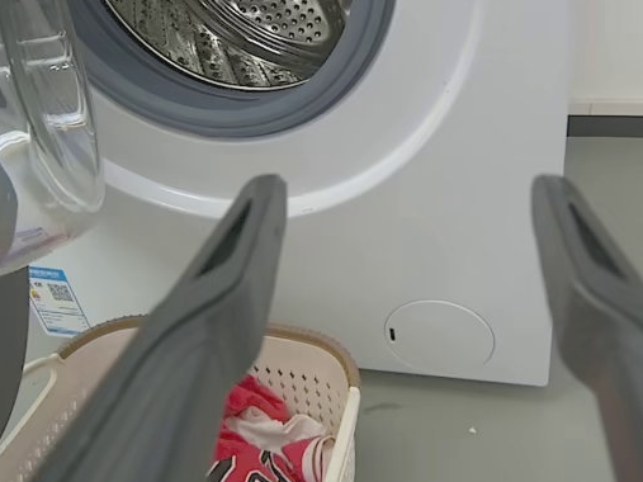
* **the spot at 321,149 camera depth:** 561 millimetres
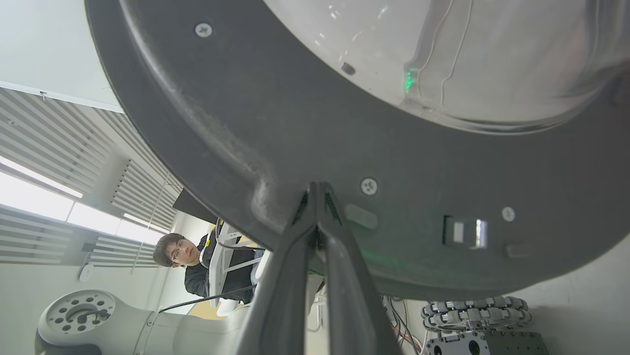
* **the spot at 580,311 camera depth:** 469 millimetres
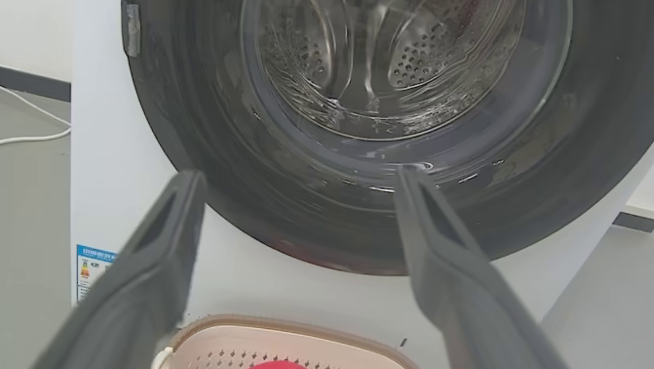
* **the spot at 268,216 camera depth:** 509 millimetres
